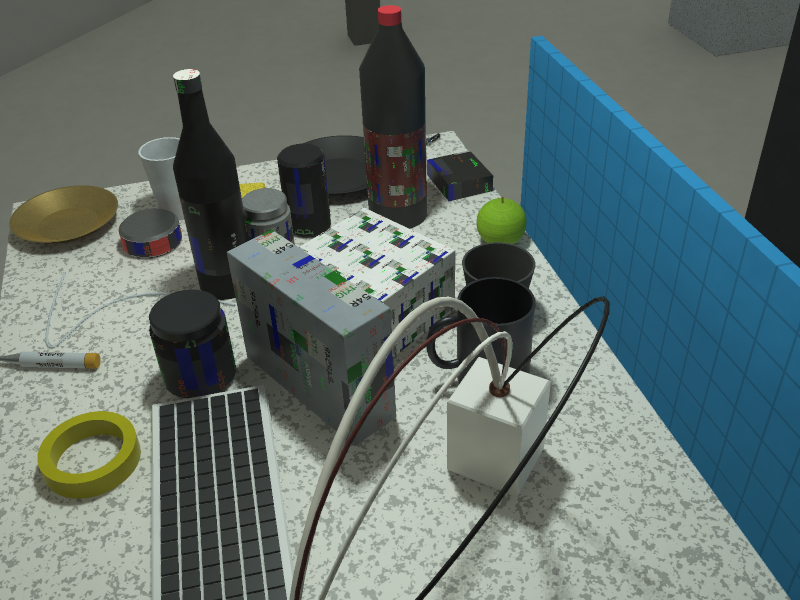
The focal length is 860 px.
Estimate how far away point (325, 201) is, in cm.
123.4
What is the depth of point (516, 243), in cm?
122.4
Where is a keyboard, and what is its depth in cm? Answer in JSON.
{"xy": [218, 500], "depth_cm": 86.5}
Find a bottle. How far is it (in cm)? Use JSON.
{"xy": [394, 123], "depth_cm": 115.3}
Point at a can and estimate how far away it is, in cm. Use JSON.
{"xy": [305, 188], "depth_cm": 119.9}
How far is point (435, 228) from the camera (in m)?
1.261
